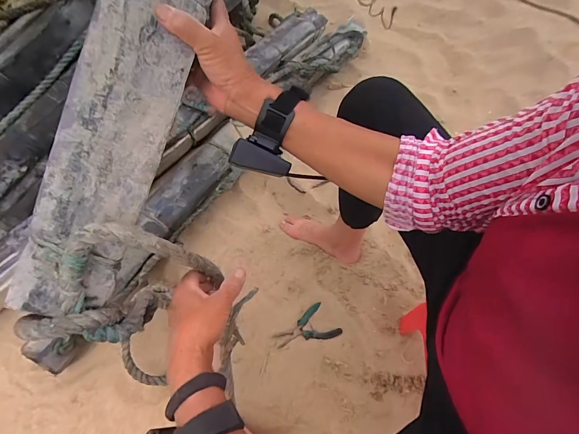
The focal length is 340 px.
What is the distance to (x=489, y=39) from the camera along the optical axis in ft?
3.777

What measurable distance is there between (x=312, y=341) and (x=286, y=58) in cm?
86.3

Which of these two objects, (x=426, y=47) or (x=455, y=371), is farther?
(x=426, y=47)

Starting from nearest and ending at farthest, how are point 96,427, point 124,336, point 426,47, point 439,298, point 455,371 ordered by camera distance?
point 455,371, point 124,336, point 439,298, point 96,427, point 426,47

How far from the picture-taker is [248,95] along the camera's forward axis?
0.365 meters

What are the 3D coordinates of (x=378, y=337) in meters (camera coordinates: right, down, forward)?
(0.206, 0.281, 0.786)

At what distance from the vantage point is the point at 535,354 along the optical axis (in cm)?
20.7

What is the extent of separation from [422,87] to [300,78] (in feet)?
1.392

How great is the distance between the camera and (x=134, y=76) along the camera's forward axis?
34.0 centimetres

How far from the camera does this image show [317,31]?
119.0cm

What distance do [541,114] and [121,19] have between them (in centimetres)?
37.4

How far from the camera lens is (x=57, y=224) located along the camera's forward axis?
13.77 inches

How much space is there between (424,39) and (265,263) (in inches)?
40.59

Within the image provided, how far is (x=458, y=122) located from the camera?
3.585 feet

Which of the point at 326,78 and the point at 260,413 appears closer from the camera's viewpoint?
the point at 260,413

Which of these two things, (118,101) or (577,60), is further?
(577,60)

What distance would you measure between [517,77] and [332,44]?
0.604 m

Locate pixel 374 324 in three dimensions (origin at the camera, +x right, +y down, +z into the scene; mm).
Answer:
(203, 256, 801)

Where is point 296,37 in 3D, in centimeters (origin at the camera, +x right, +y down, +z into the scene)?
(2.3, -60.1, 113.0)

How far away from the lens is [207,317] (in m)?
0.359

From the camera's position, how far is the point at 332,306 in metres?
0.821

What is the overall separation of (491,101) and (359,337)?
0.888 metres

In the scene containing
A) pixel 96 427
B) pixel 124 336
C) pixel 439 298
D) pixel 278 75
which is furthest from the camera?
pixel 278 75
